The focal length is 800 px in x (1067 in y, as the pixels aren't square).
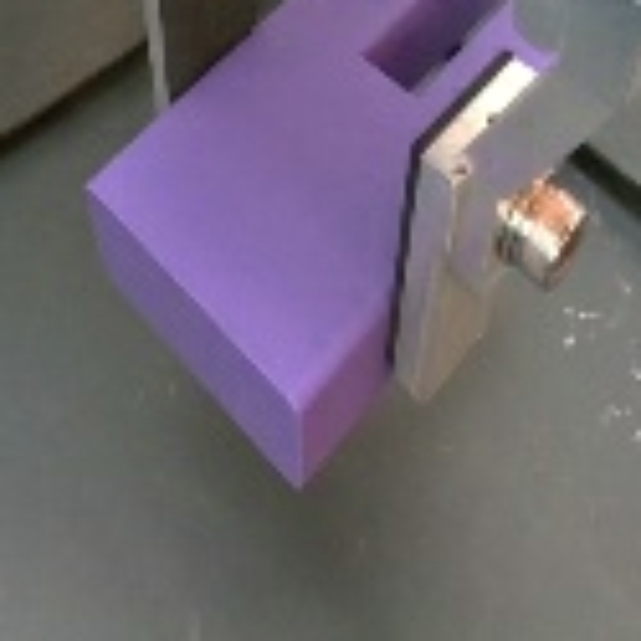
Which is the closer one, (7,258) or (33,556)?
(33,556)

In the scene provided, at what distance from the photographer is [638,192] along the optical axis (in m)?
0.261

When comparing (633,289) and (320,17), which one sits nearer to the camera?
(320,17)

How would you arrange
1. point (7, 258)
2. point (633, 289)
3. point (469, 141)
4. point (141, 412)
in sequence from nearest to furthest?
1. point (469, 141)
2. point (141, 412)
3. point (7, 258)
4. point (633, 289)

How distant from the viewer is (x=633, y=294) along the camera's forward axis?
246 millimetres

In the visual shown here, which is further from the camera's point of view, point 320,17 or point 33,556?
point 33,556

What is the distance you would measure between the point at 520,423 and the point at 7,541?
13.4 centimetres

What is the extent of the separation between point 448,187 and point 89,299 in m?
0.145

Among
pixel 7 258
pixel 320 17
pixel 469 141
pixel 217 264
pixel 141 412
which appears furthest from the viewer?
pixel 7 258

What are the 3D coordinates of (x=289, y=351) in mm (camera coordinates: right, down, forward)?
(-5, 4, 119)

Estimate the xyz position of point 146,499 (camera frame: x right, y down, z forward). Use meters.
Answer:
(-0.043, 0.033, 0.194)

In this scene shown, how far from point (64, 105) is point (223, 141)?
0.476ft

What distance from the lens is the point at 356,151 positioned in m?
0.137

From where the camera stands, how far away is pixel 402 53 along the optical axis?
0.518ft

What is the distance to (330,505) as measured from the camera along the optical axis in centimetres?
19.9

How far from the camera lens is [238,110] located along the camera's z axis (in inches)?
5.56

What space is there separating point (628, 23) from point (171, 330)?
0.080 meters

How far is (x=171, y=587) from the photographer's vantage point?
183mm

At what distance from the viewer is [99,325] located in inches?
8.63

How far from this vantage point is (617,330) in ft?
0.783

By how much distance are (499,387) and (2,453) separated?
0.435ft

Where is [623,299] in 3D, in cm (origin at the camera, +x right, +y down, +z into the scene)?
(9.0, -0.4, 24.5)

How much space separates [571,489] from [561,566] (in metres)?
0.018
